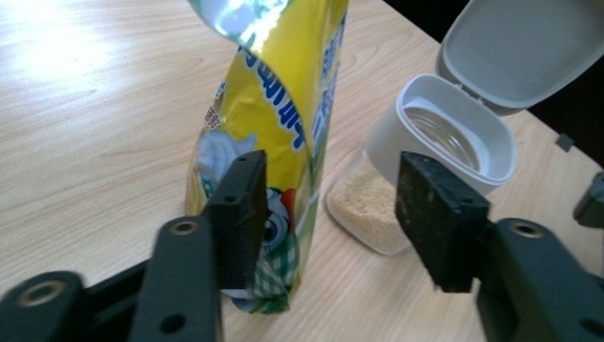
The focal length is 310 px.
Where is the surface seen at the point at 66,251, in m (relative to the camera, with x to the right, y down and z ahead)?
(-0.127, 0.043, 0.165)

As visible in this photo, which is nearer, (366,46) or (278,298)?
(278,298)

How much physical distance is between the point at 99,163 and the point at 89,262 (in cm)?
6.7

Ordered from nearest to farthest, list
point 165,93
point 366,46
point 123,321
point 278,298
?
1. point 123,321
2. point 278,298
3. point 165,93
4. point 366,46

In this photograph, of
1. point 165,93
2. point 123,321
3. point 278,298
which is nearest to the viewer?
point 123,321

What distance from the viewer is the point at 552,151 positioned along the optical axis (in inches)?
16.65

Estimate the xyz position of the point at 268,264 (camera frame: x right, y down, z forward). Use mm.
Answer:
(-13, 37, 124)

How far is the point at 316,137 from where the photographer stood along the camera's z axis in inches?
4.61

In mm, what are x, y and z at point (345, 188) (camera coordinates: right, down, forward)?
(30, 12, 218)

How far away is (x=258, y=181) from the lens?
0.302 ft

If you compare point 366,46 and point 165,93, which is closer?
point 165,93

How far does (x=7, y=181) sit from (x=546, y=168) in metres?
0.526

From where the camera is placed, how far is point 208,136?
0.470 feet

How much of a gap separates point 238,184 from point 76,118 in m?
0.191

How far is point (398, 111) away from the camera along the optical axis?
162mm

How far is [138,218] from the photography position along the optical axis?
0.614 ft

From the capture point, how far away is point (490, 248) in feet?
0.230

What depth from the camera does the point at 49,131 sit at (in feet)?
0.656

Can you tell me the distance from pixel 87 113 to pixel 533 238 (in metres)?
0.258

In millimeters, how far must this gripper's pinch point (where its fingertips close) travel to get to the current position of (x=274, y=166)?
20

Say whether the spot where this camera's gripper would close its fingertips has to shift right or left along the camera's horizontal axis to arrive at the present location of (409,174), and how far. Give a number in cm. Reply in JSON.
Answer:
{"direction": "right", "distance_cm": 2.4}

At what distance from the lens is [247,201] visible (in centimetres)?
8.1

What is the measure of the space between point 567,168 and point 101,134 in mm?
532

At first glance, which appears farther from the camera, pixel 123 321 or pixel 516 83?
pixel 516 83

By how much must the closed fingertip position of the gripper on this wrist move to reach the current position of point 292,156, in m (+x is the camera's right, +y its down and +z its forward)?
(-0.013, -0.007, 0.001)

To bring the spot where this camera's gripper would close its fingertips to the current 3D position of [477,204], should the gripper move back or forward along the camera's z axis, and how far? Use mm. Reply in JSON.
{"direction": "back", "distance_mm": 39}

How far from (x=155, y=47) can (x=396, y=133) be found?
0.773ft
